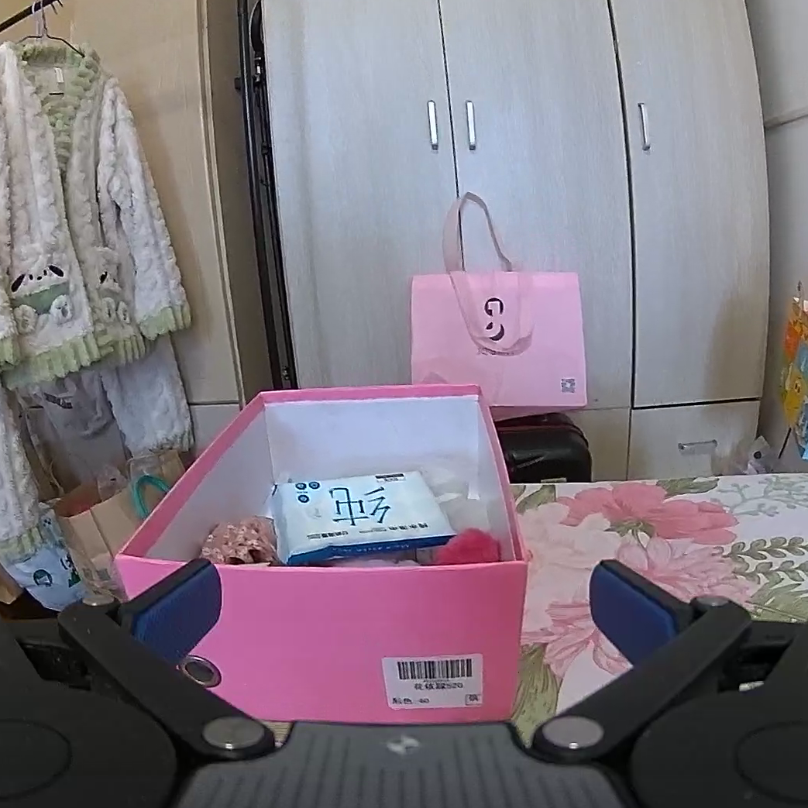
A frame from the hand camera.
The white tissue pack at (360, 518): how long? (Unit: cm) roughly 11.7 centimeters
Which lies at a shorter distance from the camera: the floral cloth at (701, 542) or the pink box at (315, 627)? the pink box
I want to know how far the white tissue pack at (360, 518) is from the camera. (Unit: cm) roughly 39.5 centimeters
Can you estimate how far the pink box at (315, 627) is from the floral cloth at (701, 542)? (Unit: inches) roughly 13.3 inches
